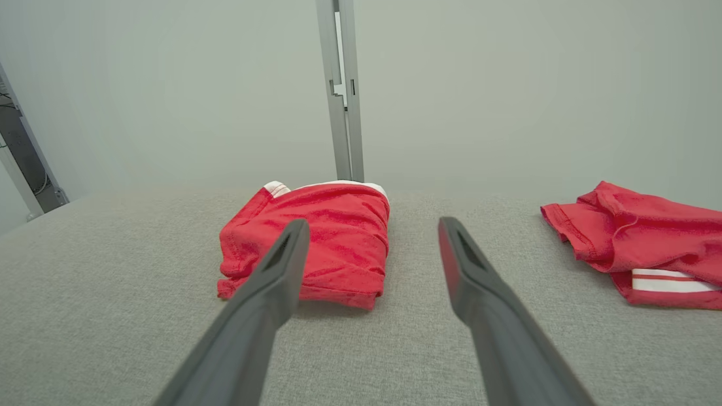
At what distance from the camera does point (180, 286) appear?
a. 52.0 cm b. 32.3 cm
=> b. 32.3 cm
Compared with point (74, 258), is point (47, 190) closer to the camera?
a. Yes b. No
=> b. No
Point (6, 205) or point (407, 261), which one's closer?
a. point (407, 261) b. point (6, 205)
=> a. point (407, 261)
